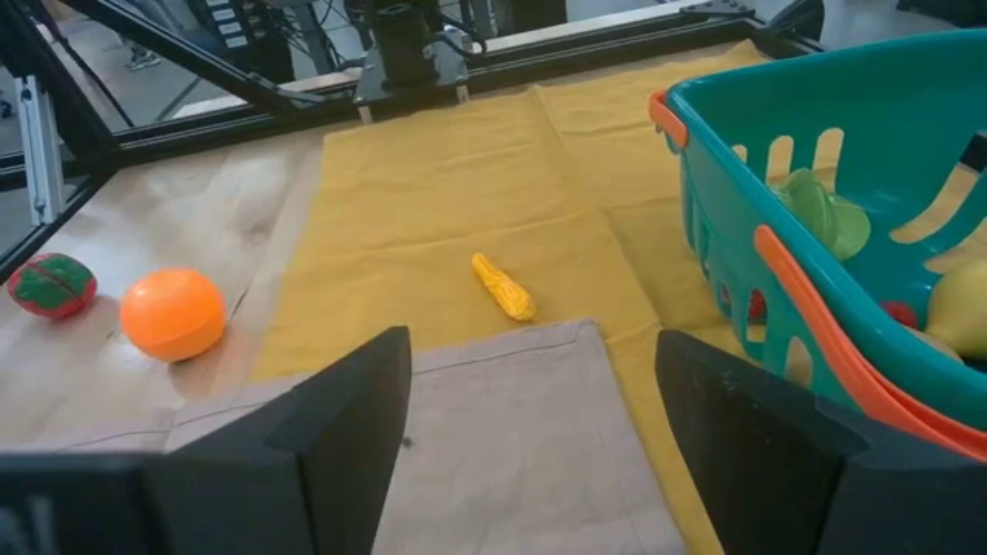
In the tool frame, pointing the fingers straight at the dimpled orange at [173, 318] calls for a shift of 190 mm to the left and 66 mm down.
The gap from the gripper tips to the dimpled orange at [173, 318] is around 255 mm.
